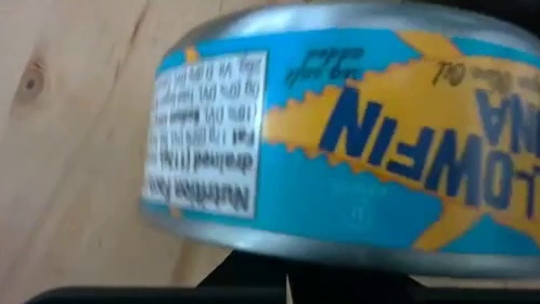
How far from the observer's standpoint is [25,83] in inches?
4.55

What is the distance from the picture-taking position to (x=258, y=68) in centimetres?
6.3

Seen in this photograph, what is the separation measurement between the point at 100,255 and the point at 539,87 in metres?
0.127

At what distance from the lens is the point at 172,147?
0.073 m

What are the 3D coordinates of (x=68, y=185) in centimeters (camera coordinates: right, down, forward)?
(-6.9, 1.1, 11.6)

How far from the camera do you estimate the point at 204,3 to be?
0.124 m

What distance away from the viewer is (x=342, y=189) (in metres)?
0.059

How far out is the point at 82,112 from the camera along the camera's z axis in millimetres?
117

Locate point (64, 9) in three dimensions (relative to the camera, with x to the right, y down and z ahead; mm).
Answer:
(-72, -50, 118)

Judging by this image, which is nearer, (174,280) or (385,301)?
(385,301)

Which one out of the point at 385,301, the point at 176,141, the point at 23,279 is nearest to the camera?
the point at 385,301

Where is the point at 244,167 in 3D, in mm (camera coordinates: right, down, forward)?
(-5, 3, 63)

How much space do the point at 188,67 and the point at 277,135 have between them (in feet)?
0.086

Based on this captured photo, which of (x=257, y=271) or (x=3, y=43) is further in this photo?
(x=3, y=43)

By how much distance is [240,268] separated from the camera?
0.064m

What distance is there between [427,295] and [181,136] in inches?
2.06

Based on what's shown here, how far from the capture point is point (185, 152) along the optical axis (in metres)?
0.071

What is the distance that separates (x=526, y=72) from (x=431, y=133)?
0.079 ft

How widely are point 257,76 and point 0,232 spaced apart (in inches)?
4.29

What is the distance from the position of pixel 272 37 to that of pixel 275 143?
19mm

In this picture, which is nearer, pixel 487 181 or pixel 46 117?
pixel 487 181

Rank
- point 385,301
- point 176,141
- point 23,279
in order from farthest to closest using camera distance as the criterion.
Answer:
point 23,279, point 176,141, point 385,301

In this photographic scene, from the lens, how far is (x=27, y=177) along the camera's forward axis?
0.114 meters
